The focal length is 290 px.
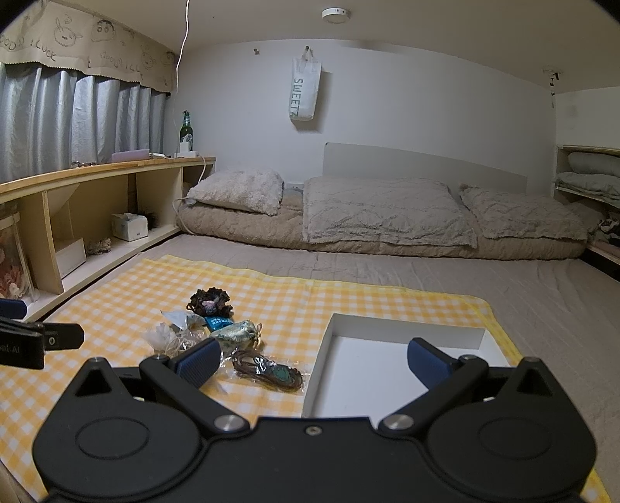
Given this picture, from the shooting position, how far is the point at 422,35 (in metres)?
0.92

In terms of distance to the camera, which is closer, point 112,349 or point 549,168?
point 112,349

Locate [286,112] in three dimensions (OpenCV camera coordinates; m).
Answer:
(-0.153, -0.759, 1.252)

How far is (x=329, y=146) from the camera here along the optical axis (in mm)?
1300

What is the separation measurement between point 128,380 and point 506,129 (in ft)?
5.71

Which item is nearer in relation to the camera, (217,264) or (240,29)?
(217,264)

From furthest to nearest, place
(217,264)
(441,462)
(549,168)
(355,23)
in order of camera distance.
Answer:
(549,168), (355,23), (217,264), (441,462)

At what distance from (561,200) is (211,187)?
1.91 meters

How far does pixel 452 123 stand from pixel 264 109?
944mm

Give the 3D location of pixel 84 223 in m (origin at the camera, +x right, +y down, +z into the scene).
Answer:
(-0.822, -0.162, 0.763)

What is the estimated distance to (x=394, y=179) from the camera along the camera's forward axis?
4.185 feet

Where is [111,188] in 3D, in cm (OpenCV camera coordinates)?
(-81.2, -31.7, 89.5)

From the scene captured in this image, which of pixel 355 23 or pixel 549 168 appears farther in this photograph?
pixel 549 168

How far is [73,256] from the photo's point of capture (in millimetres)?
602

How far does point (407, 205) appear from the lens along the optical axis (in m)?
1.12

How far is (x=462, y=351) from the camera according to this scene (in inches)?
19.62

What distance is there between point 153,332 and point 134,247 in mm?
556

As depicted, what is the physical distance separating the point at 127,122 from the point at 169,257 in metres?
0.76

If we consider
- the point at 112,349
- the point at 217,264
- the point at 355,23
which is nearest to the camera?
the point at 112,349

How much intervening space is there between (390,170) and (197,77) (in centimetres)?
113.7

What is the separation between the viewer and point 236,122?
127.7cm

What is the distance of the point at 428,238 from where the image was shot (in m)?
1.04

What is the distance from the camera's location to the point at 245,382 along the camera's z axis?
0.41m
